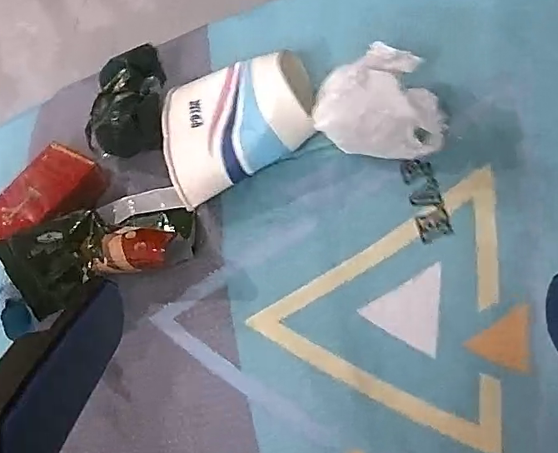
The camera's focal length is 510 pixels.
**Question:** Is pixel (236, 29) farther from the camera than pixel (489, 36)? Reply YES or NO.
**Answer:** YES

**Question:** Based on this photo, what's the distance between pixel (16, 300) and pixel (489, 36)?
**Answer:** 325 millimetres

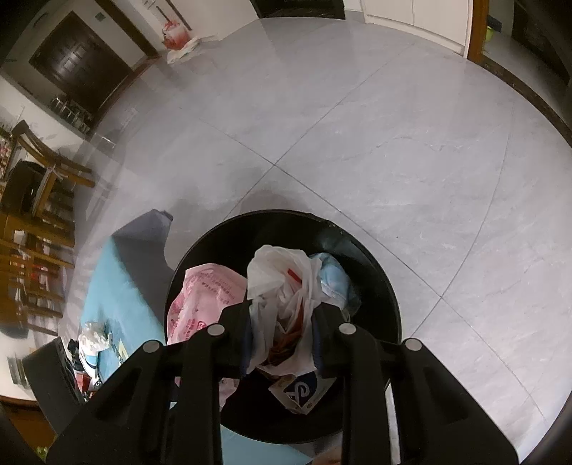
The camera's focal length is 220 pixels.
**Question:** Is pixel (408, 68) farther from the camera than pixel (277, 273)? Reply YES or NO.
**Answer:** YES

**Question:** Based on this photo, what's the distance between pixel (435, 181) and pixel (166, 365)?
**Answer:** 635 millimetres

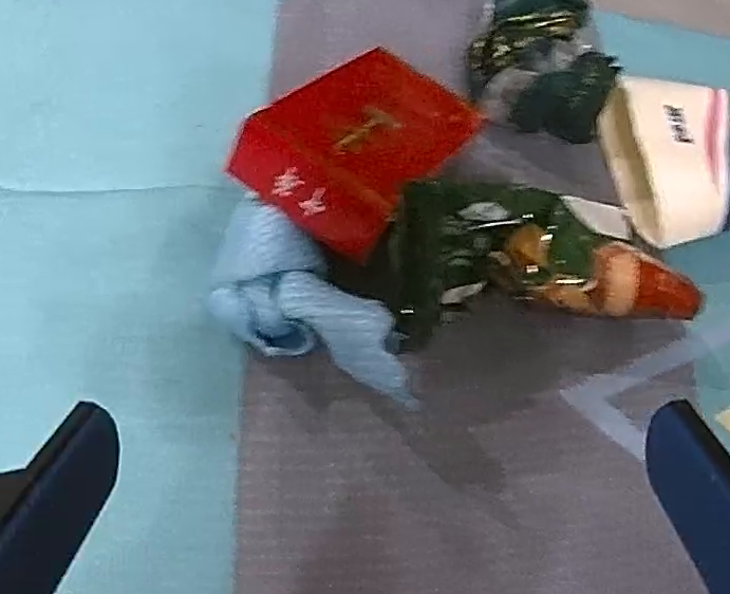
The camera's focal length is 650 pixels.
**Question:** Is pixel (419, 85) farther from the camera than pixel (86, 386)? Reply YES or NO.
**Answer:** YES

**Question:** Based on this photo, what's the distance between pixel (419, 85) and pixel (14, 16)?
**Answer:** 198 millimetres

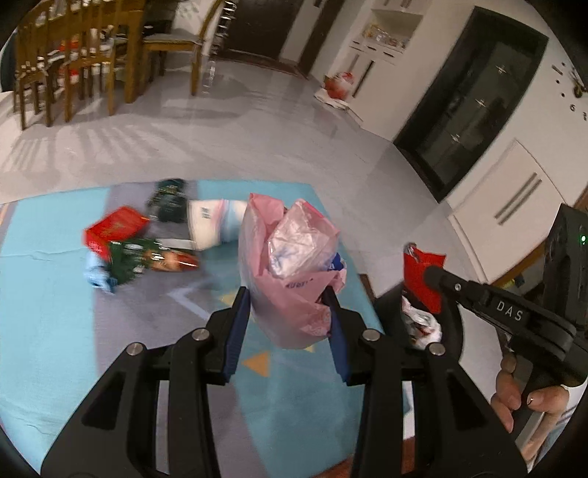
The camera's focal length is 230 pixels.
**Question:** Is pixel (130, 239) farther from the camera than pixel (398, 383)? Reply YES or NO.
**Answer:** YES

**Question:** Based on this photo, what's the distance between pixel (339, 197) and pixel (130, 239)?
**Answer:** 956 millimetres

